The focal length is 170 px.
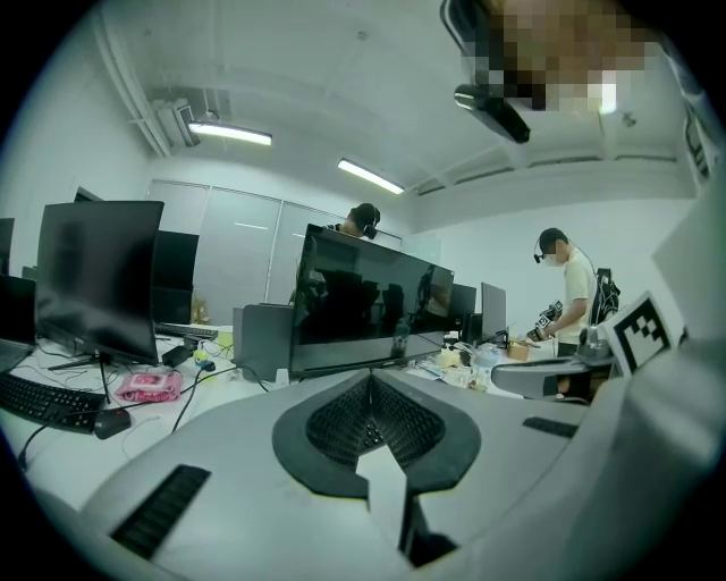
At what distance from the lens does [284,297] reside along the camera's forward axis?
8.928 ft

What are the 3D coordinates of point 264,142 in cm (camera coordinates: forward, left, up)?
(167.0, 134.6, 195.4)

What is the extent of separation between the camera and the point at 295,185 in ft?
8.657

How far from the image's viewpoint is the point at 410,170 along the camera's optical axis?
3.059 m

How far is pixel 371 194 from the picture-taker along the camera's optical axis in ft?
11.123

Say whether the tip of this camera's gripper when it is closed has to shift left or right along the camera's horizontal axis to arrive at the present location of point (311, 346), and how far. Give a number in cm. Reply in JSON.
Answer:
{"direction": "left", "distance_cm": 13.7}

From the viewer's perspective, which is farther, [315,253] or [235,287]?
[235,287]

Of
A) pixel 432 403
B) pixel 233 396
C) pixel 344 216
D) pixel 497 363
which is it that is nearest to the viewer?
pixel 432 403

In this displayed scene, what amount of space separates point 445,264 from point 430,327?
281.9 cm

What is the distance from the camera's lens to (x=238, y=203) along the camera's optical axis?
222.4 centimetres

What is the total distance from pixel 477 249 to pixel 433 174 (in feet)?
5.295

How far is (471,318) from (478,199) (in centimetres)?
280.5

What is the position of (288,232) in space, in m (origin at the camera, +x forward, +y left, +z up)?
(2.676, 1.300, 0.952)

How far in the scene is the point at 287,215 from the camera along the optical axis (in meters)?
2.639

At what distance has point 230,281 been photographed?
227.4cm

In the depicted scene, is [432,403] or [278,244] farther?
[278,244]

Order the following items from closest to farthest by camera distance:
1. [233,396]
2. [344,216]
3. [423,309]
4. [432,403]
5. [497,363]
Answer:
[432,403]
[233,396]
[423,309]
[497,363]
[344,216]

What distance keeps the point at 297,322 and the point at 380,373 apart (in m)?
0.309

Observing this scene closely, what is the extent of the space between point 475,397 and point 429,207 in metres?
4.271

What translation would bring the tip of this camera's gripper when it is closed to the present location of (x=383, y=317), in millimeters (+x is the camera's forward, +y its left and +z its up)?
(385, -46, -32)

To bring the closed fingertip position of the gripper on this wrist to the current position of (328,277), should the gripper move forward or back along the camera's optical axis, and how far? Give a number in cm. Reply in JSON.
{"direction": "forward", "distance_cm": 28.2}

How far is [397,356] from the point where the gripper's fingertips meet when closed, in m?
0.481

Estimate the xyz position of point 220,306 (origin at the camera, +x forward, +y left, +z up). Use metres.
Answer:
(2.205, 2.274, -0.296)

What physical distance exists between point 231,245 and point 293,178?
155.7 centimetres

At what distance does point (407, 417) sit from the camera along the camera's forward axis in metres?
0.073

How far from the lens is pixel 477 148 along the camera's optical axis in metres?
2.037

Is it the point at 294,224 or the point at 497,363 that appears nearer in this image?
the point at 497,363
